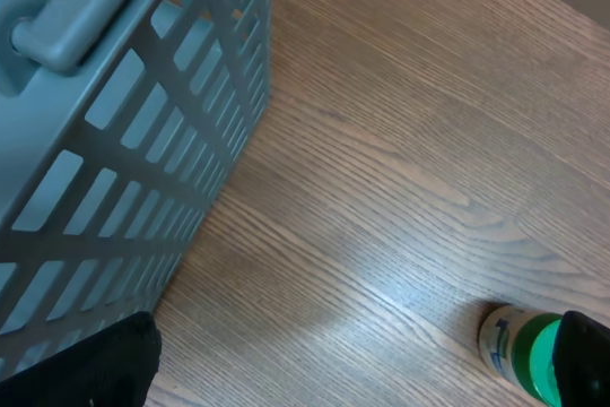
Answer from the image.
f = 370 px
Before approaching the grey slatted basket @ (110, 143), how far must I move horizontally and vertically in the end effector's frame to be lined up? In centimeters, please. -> Left 7.1 centimeters, up 3.9 centimeters
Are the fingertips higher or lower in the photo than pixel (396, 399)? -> Higher
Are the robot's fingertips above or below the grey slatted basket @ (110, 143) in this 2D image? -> Below
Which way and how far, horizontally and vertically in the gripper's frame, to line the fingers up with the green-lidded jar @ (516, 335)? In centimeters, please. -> Right 13.4 centimeters, down 13.7 centimeters
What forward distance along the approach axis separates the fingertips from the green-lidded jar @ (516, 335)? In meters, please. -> 0.133 meters
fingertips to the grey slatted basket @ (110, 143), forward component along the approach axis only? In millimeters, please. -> 40 millimeters
